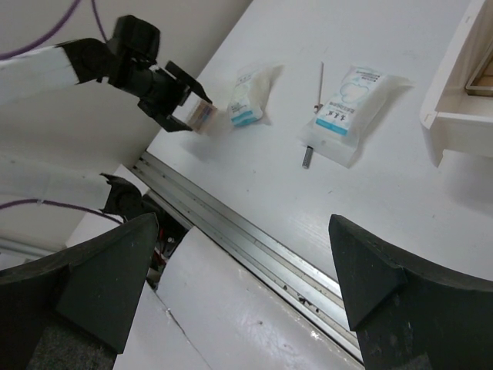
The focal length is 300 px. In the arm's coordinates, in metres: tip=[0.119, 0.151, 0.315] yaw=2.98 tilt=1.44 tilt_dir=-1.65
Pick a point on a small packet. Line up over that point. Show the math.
Small packet: at (334, 132)
Where the gripper would land: (384, 308)
Error right in the image ~ -0.016 m
Error up in the image ~ 0.260 m
Image right, in the arm's axes = (cos(yaw), sin(yaw)) = (cos(2.98), sin(2.98)) = (-0.987, 0.161)
Image up, in the arm's axes = (-sin(yaw), cos(yaw)) = (-0.161, -0.987)
Move = error right * image right + error up * image up = -0.016 * (-0.987, 0.161) + 0.260 * (-0.161, -0.987) = (-0.026, -0.259) m
Goal = tip + move = (0.119, 0.151) + (-0.026, -0.259) = (0.093, -0.108) m
Distance to move = sqrt((-0.026)**2 + (-0.259)**2) = 0.260 m
Lined up before the move (within 0.02 m)? 0.260 >= 0.02, so no
